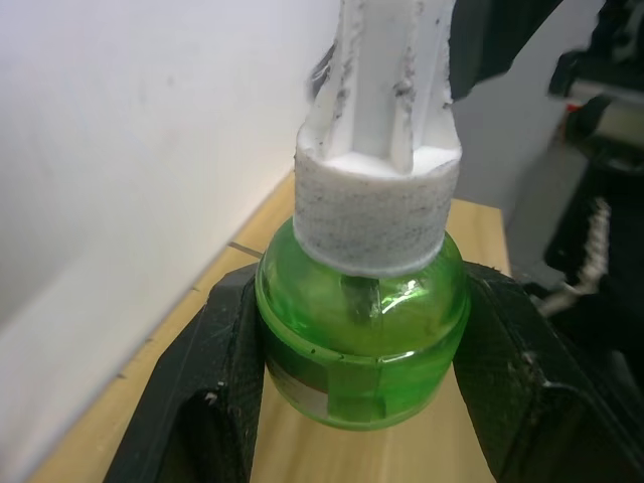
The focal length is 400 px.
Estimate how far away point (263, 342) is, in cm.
7.7
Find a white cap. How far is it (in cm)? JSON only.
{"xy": [378, 151], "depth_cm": 5.4}
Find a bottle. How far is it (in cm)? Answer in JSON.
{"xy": [360, 281], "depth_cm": 6.2}
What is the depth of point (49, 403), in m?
0.22
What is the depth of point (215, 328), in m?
0.07
